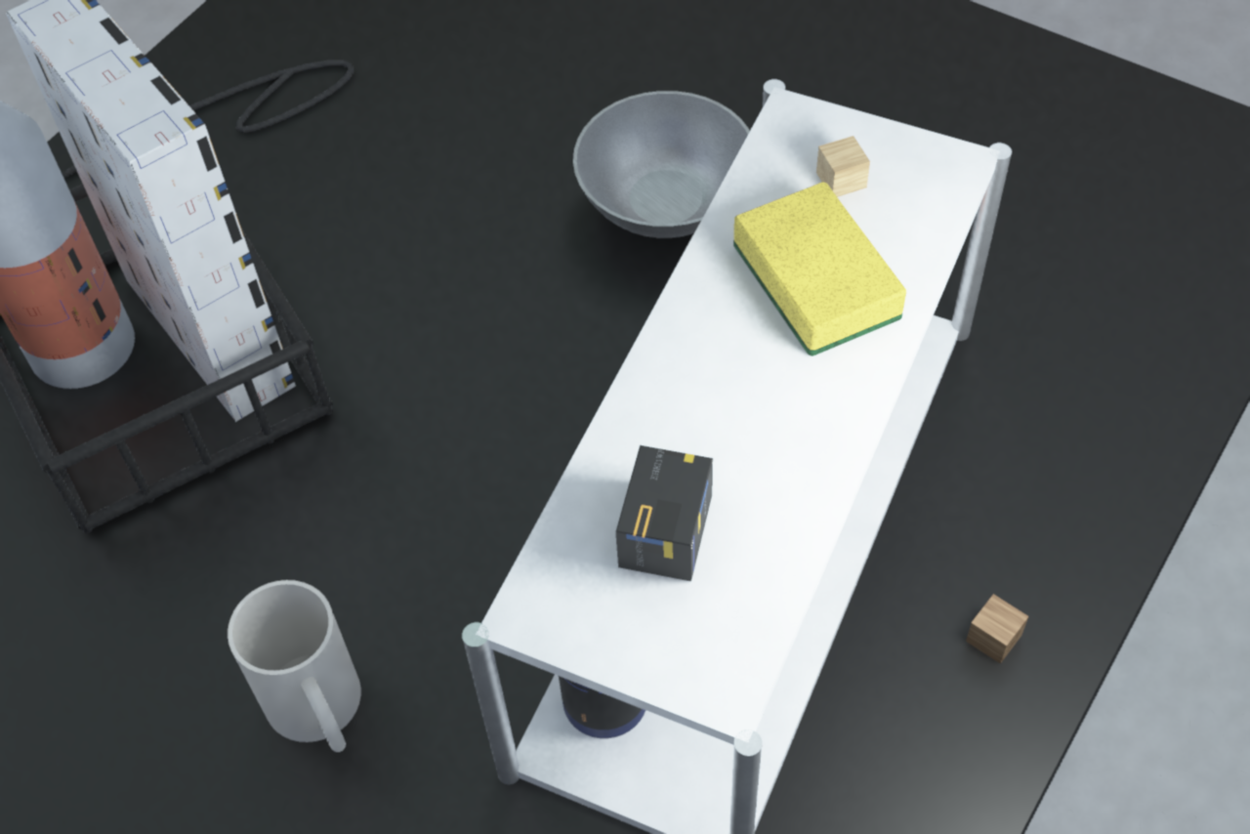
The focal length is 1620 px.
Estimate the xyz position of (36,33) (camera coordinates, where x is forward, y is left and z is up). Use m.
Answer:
(1.136, 0.411, 0.268)

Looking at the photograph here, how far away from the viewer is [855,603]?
3.939ft

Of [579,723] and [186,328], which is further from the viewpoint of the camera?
[186,328]

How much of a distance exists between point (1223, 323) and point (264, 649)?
0.806 metres

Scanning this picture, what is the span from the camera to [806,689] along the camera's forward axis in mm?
1150

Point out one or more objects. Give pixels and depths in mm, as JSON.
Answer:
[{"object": "bowl", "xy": [657, 160], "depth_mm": 1450}, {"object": "mug", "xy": [286, 642], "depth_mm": 1163}]

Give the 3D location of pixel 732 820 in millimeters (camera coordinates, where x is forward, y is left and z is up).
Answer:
(1002, -67, -249)

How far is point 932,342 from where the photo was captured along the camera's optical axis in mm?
1319

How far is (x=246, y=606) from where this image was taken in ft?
3.600

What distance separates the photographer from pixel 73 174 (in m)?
1.473

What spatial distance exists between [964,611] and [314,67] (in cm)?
79.8

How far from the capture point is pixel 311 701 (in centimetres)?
106.9

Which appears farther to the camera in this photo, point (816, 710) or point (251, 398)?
point (251, 398)

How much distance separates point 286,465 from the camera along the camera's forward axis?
4.221 feet

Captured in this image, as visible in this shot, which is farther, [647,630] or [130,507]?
[130,507]

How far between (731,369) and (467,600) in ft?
0.965

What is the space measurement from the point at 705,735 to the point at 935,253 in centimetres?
36.9

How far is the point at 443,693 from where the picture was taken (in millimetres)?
1171
